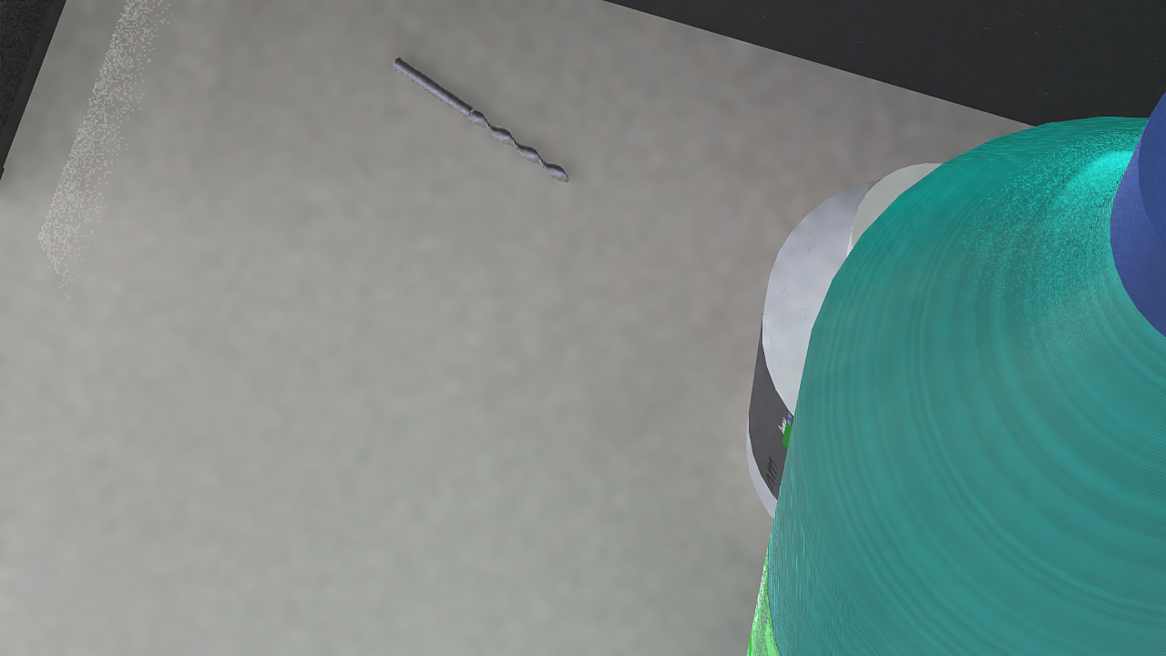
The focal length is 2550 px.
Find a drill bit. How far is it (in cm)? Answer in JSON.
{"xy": [475, 117], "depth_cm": 60.0}
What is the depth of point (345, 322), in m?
0.58
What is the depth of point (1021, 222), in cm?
29.7
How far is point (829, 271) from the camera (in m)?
0.48
